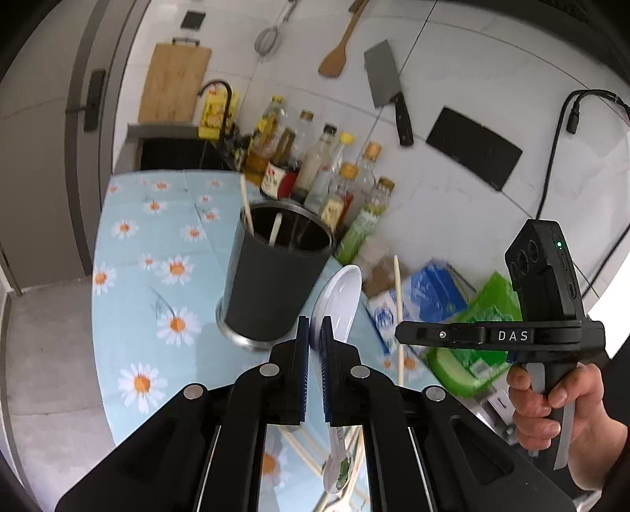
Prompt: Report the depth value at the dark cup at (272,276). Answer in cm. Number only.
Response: 23.1

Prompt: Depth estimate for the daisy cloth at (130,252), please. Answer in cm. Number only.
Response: 32.5

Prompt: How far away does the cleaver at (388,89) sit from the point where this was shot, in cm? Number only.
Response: 41.4

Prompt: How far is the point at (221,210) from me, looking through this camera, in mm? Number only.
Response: 522

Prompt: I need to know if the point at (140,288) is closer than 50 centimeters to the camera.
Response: Yes

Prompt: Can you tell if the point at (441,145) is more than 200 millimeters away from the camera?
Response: Yes

